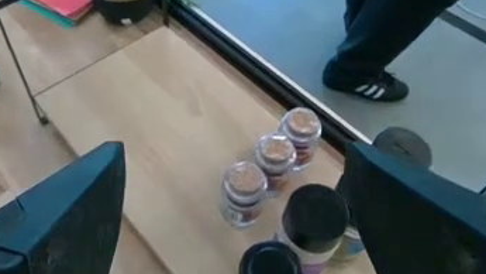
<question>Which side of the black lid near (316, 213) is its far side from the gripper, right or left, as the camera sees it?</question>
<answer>right</answer>
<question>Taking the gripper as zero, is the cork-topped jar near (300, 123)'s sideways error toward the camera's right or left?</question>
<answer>right</answer>
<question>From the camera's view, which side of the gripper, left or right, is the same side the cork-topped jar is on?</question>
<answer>right</answer>
